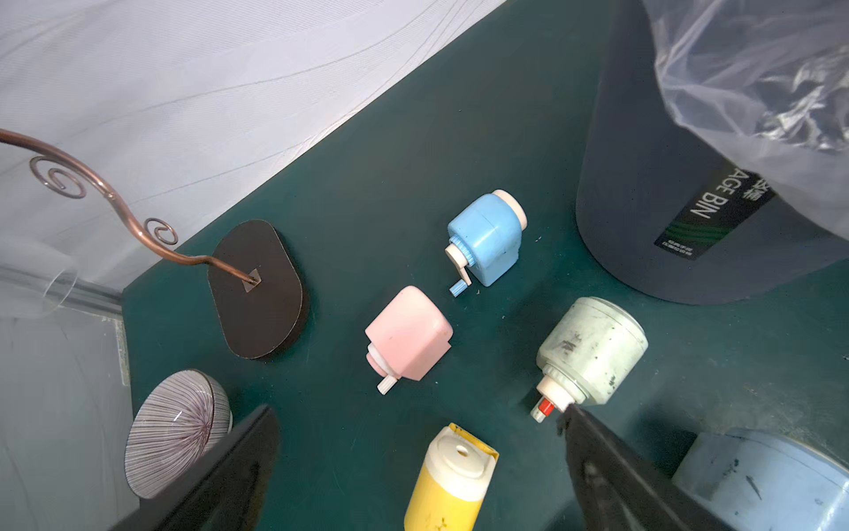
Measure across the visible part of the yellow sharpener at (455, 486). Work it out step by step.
Physical size ≈ 4.6 cm
Edge pixels: (419, 473), (484, 496)
Size in the image = √((484 - 419)² + (496 - 473)²) = 69 px
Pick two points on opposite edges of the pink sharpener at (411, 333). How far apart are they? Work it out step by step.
Physical size ≈ 7.7 cm
Edge pixels: (376, 371), (437, 307)
Size in the image = √((437 - 376)² + (371 - 307)²) = 88 px
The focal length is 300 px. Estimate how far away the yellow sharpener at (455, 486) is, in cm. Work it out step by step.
Depth = focal length · physical size / size in the image = 300 · 4.6 / 69 = 20.0 cm
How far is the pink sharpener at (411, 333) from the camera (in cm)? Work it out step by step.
Depth = focal length · physical size / size in the image = 300 · 7.7 / 88 = 26.2 cm
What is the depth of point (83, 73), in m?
0.335
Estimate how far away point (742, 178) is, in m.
0.148
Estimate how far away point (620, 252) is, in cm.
27.1
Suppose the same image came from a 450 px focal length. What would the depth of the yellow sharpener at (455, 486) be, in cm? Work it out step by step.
Depth = focal length · physical size / size in the image = 450 · 4.6 / 69 = 30.0 cm
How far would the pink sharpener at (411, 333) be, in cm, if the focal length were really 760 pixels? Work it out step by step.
Depth = focal length · physical size / size in the image = 760 · 7.7 / 88 = 66.5 cm
